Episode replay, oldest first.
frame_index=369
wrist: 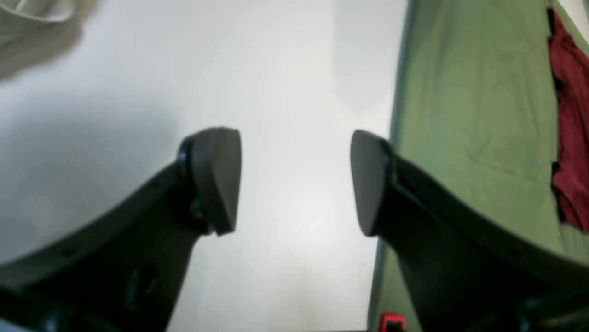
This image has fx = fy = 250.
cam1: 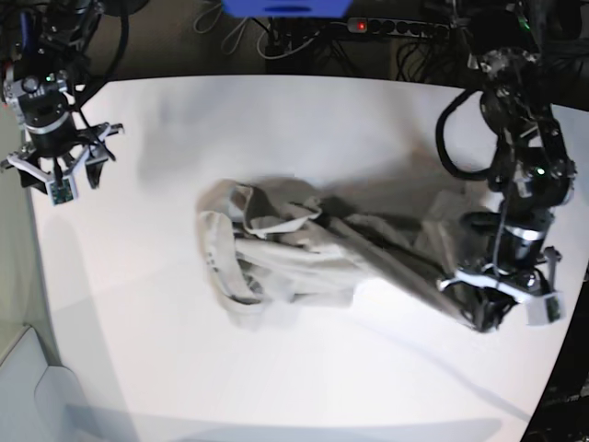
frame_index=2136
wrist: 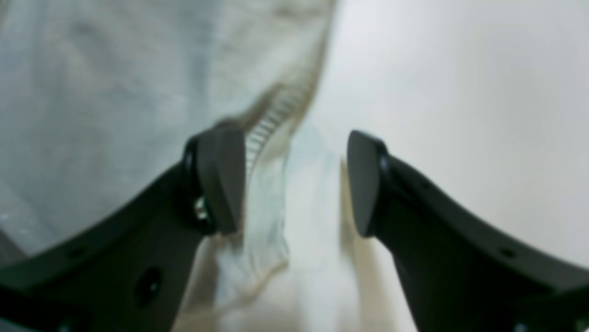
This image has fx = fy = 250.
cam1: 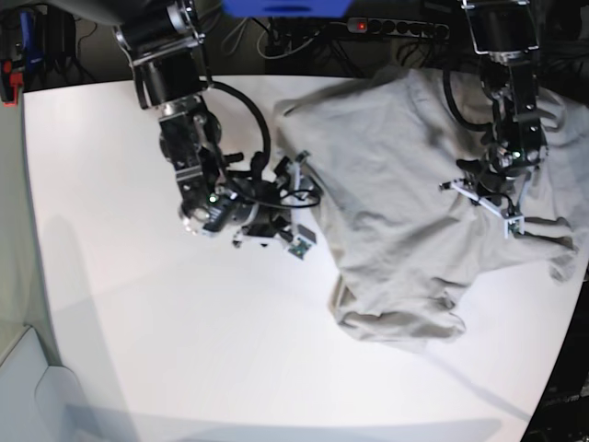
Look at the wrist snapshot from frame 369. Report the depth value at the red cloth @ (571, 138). It's about 0.452 metres away.
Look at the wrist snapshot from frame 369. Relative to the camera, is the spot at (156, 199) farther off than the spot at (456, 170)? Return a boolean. False
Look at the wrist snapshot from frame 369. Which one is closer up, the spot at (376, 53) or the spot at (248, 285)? The spot at (248, 285) is the nearer one.
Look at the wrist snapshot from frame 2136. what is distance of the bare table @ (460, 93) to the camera Somewhere near 0.121 metres.
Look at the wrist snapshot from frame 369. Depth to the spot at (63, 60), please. 0.170 metres from the camera.
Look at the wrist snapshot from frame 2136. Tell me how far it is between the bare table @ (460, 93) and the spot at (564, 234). Close to 0.086 metres.
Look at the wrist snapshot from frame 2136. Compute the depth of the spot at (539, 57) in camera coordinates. The camera is 0.116 metres from the spot at (539, 57).
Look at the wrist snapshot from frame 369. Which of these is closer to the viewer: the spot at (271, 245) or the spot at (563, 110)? The spot at (271, 245), I think.
